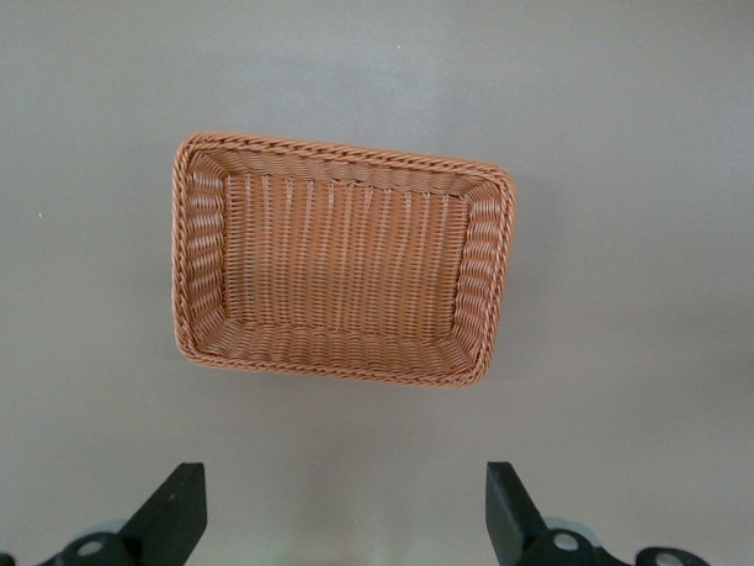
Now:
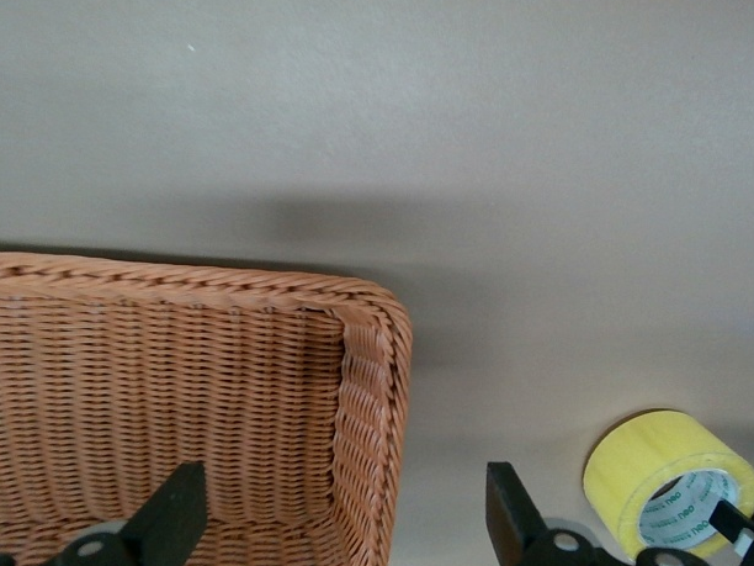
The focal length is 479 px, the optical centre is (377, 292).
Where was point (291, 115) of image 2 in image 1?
[449, 83]
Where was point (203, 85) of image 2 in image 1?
[404, 66]
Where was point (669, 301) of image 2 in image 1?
[669, 207]
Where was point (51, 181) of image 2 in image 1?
[317, 116]
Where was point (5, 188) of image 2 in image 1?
[293, 119]
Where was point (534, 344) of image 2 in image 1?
[582, 230]
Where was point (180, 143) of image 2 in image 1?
[388, 97]
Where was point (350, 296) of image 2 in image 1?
[486, 172]
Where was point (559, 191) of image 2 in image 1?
[600, 133]
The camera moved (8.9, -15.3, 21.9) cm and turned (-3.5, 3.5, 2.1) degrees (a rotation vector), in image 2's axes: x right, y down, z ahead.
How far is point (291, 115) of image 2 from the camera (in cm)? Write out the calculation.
Same point in image 1: (449, 83)
Lens distortion: small
With the camera's turn undone = (449, 83) rotated by (3.5, -3.5, -2.1) degrees = (413, 47)
Disparity in x = 413 − 291 = 122 px
Pixels from centre = 413 − 377 = 36 px
Depth = (focal length × move right − pixels from centre × move ahead) / disparity = (479 × 8.9 − 36 × 21.9) / 122 = (4263.1 − 788.4) / 122 = 3474.7 / 122 = 28.5 cm
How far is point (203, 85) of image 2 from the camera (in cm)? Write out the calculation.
Same point in image 1: (404, 66)
Lens distortion: small
With the camera's turn undone = (404, 66) rotated by (3.5, -3.5, -2.1) degrees = (366, 29)
Disparity in x = 366 − 203 = 163 px
Pixels from centre = 366 − 377 = -11 px
Depth = (focal length × move right − pixels from centre × move ahead) / disparity = (479 × 8.9 − (-11) × 21.9) / 163 = (4263.1 − (-240.9)) / 163 = 4504 / 163 = 27.6 cm
